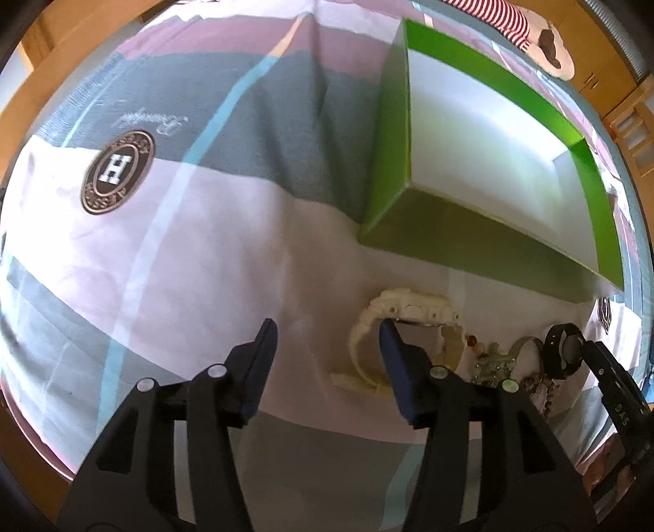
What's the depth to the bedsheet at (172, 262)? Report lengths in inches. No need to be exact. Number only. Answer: 5
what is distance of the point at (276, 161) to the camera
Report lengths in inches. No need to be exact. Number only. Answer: 6
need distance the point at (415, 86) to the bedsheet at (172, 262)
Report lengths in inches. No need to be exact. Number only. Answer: 11
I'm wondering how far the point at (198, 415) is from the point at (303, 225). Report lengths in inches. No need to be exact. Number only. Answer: 5
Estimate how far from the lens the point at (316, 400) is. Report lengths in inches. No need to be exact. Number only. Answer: 5
